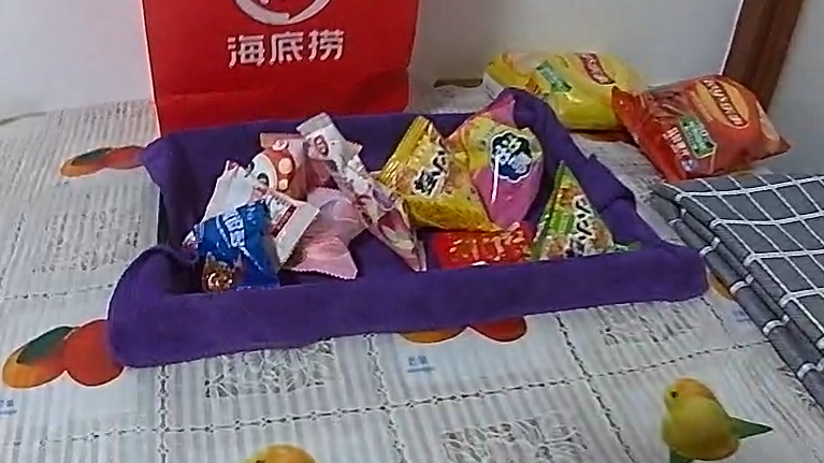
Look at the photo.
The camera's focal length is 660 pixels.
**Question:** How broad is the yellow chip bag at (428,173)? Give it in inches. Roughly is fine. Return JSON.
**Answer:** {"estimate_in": 2}

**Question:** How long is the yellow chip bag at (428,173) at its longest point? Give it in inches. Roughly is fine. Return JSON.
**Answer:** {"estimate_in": 3}

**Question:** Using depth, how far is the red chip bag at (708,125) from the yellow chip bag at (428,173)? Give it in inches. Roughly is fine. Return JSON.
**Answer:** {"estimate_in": 13}

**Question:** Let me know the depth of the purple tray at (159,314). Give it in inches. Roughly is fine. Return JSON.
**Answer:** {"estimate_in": 14}

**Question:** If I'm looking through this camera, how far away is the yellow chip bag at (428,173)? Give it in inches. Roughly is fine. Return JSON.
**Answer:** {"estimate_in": 17}

